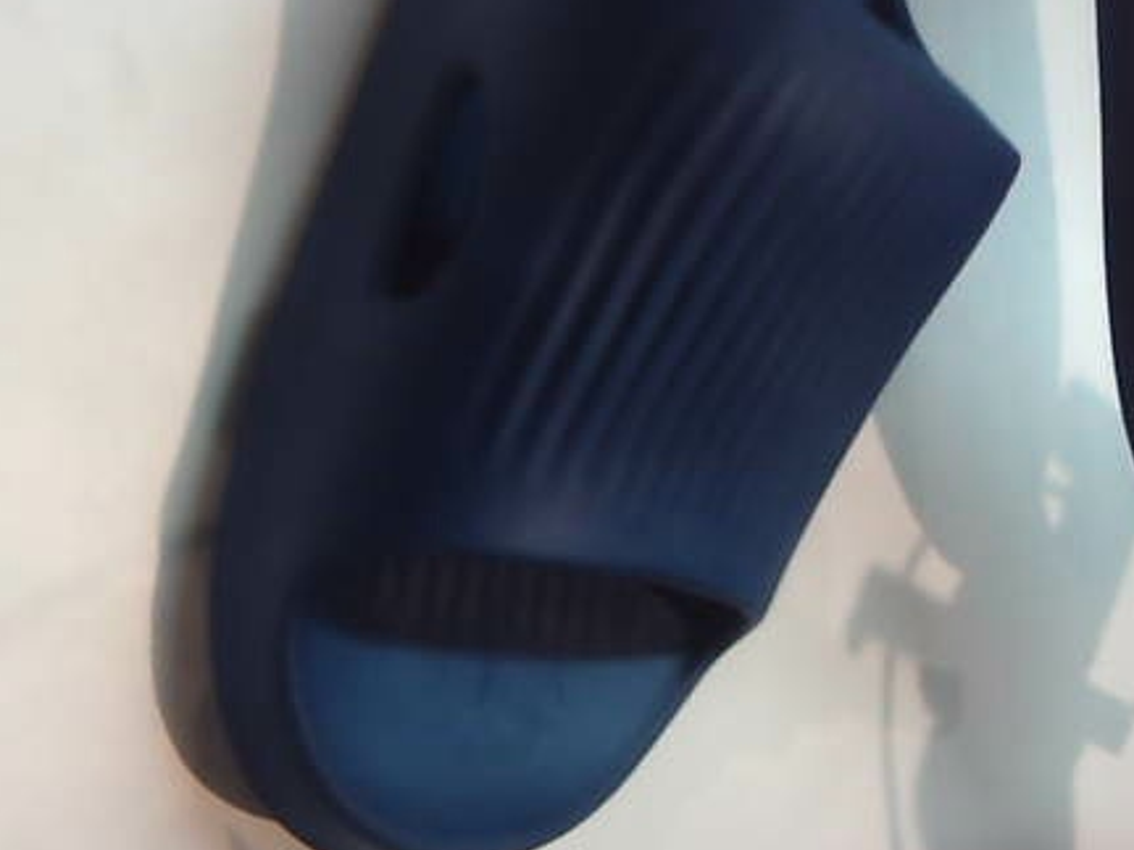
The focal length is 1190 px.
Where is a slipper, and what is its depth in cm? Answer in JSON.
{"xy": [656, 193], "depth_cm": 17.1}
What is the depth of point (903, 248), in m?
0.20
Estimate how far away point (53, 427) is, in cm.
17.7
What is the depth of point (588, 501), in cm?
17.5
